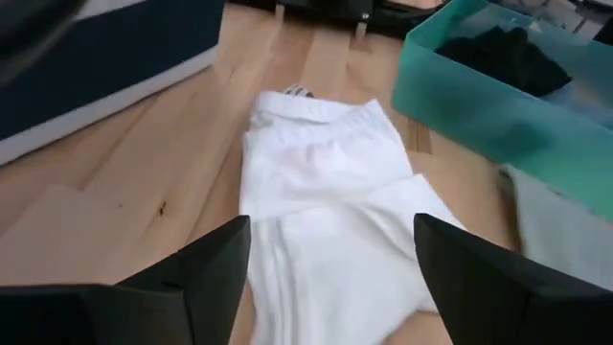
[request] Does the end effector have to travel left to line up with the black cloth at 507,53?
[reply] No
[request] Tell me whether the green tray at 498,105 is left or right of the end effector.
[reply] right
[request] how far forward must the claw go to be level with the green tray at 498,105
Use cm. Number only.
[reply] 15.8
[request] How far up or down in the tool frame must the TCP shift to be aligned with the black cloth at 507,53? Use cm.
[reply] up by 6.6
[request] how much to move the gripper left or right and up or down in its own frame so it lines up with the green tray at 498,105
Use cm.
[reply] right by 14.3, up by 2.3
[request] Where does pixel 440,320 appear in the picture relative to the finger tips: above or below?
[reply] Below
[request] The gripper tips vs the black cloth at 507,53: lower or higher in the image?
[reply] Lower
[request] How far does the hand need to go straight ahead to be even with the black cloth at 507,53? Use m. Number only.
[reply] 0.233
